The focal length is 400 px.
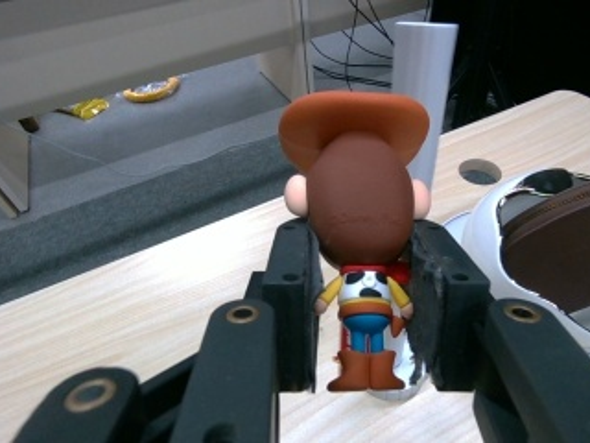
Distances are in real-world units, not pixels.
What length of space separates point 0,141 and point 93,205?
449 mm

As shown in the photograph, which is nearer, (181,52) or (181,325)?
(181,325)

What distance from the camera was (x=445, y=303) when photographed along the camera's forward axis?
0.074m

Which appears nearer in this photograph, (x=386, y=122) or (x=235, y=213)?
(x=386, y=122)

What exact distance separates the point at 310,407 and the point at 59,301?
10.60 inches

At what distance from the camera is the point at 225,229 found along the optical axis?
0.447m

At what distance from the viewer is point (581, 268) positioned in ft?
0.843

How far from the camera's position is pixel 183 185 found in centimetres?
164.1

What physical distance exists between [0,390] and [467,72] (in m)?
1.402

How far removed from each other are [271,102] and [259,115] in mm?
135

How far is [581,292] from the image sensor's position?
267mm

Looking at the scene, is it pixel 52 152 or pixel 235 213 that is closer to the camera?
pixel 235 213

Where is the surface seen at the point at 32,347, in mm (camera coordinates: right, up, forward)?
(-232, -112, 373)

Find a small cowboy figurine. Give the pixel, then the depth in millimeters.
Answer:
(360, 229), 92 millimeters

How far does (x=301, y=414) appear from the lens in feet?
0.977

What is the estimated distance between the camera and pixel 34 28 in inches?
50.53

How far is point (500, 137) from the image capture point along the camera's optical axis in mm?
507

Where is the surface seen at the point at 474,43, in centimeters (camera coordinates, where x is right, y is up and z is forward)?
(55.5, 54.9, 118.8)
